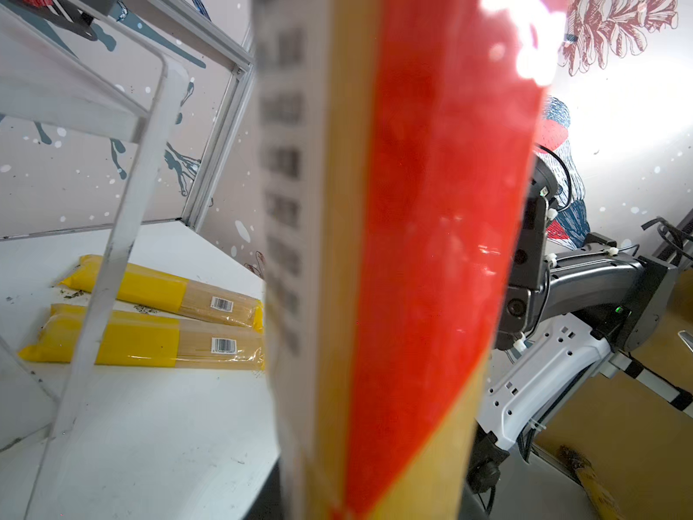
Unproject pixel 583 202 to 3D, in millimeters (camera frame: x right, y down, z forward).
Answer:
(509, -115, 599)

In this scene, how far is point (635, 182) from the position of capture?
1.867 feet

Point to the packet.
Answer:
(419, 225)

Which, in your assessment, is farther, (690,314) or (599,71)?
(690,314)

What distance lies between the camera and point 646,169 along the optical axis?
56.0 centimetres

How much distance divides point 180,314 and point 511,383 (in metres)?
0.53

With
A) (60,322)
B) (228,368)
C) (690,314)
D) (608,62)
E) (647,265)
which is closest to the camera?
(647,265)

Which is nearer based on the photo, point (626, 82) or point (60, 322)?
point (60, 322)

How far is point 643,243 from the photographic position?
1.929 ft

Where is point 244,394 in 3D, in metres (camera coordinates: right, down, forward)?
(-0.153, 0.190, 0.456)

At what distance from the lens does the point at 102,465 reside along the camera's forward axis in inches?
12.13

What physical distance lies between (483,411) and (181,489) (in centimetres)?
37.8

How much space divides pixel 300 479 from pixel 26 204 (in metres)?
0.69

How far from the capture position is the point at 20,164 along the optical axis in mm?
477

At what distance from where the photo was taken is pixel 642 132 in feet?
1.80

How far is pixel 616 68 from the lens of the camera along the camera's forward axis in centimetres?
53.4

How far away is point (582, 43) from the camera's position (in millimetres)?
539

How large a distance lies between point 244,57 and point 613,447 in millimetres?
1246
